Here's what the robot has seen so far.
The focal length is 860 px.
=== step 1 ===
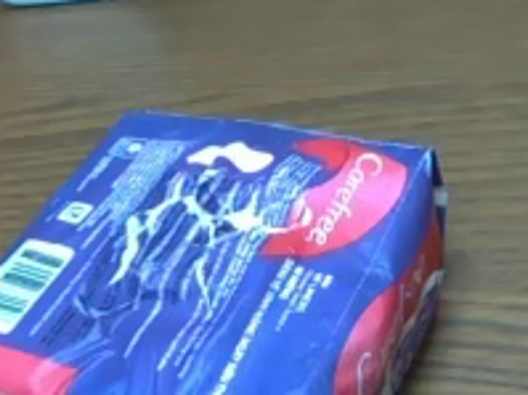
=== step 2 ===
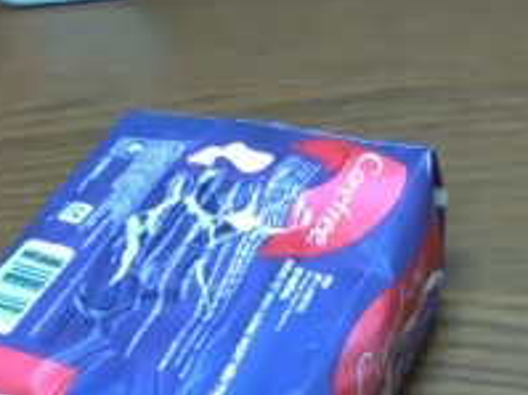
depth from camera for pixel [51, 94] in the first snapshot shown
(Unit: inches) It's roughly 17.3 inches from the lens.
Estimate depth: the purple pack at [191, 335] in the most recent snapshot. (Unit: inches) I'd estimate 8.8 inches.
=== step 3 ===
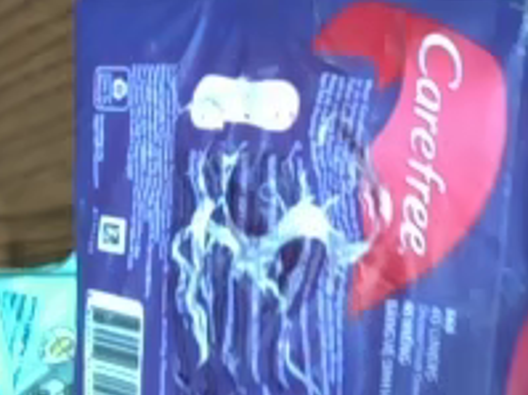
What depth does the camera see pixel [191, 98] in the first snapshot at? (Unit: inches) I'd estimate 16.2 inches.
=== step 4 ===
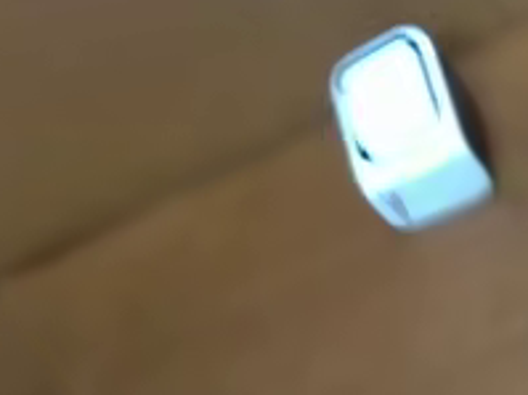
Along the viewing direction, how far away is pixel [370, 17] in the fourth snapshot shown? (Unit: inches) Approximately 28.9 inches.
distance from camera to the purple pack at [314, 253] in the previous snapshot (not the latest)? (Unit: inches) Its depth is about 6.9 inches.
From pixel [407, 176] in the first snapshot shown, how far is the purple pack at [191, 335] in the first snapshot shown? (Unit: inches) 3.1 inches or so.
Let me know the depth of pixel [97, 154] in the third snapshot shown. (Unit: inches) Roughly 8.4 inches.
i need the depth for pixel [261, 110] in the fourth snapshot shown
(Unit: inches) About 32.9 inches from the camera.
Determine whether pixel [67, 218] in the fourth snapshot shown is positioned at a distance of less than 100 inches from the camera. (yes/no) Yes
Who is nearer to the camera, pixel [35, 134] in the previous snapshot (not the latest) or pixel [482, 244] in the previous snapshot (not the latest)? Going with pixel [482, 244] in the previous snapshot (not the latest).
